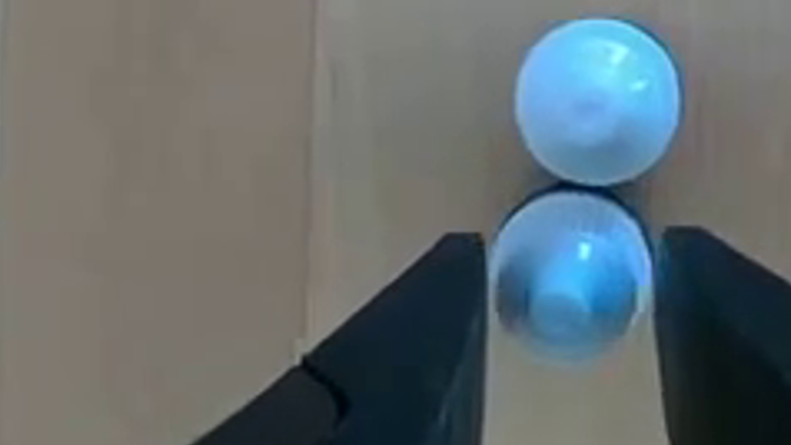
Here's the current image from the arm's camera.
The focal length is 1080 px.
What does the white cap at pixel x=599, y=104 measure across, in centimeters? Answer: 2 cm
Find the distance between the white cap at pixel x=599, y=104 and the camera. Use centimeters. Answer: 11 cm
